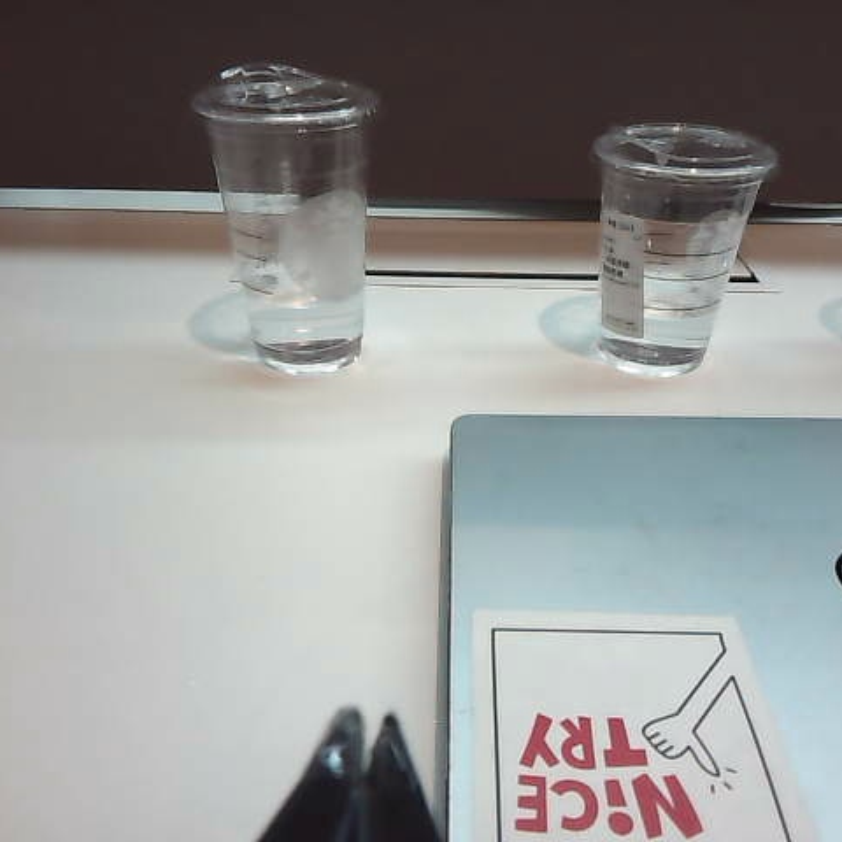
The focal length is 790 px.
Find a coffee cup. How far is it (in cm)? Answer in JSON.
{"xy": [677, 244], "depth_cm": 41.5}
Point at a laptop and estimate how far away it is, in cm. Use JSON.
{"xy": [716, 525], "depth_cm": 32.0}
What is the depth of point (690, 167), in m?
0.39
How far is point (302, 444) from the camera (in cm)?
40.2
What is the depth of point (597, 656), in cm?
26.3
